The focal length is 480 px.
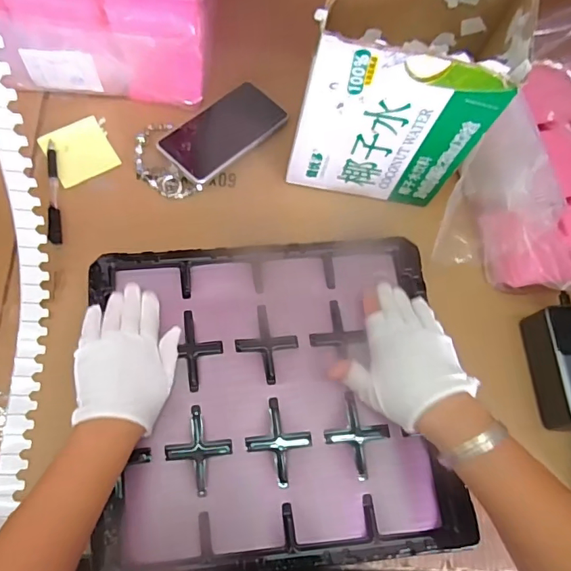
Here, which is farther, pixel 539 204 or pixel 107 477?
pixel 539 204

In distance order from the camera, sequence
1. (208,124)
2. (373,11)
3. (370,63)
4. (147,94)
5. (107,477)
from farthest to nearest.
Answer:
(208,124)
(147,94)
(373,11)
(370,63)
(107,477)

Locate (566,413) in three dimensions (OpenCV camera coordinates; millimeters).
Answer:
(291, 137, 511)

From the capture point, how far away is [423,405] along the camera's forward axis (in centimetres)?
44.1

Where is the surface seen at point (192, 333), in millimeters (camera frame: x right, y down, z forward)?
(-102, 54, 508)

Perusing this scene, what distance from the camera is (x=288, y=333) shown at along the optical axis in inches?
20.50

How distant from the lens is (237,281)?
536 millimetres

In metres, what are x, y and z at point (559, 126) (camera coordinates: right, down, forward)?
(0.335, -0.190, 0.646)

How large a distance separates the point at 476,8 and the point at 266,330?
0.39 meters

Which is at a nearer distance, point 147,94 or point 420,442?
point 420,442

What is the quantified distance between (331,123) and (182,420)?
340 millimetres

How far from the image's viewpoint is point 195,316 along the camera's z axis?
20.30 inches

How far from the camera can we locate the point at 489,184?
561 millimetres

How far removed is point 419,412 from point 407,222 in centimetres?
27.2

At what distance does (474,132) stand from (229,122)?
17.94 inches

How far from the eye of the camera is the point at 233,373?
1.616 feet

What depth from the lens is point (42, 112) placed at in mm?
595

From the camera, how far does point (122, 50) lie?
0.55 m

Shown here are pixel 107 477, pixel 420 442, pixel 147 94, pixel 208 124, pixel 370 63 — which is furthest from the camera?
pixel 208 124

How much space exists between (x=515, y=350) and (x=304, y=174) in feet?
1.06

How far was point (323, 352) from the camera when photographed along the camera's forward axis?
20.36 inches

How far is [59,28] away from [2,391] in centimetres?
39.3

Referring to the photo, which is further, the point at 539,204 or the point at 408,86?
the point at 539,204
